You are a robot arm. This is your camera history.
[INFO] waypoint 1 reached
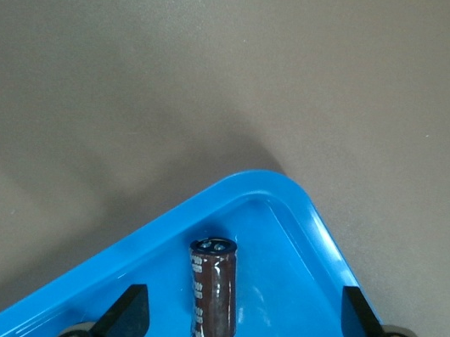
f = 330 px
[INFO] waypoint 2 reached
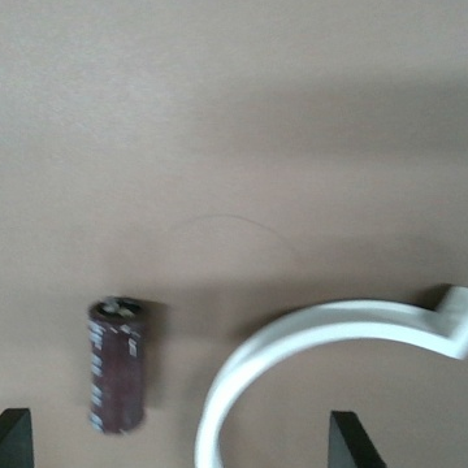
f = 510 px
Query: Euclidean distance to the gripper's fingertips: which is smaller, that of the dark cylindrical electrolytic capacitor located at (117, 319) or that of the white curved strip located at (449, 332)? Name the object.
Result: dark cylindrical electrolytic capacitor
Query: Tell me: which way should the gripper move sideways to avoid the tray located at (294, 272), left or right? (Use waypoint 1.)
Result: left
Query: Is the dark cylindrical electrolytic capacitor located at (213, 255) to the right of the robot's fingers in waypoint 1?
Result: Nope.
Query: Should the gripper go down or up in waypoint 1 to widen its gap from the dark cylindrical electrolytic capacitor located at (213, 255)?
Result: down
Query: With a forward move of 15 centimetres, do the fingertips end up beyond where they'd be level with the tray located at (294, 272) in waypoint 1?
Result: Yep.
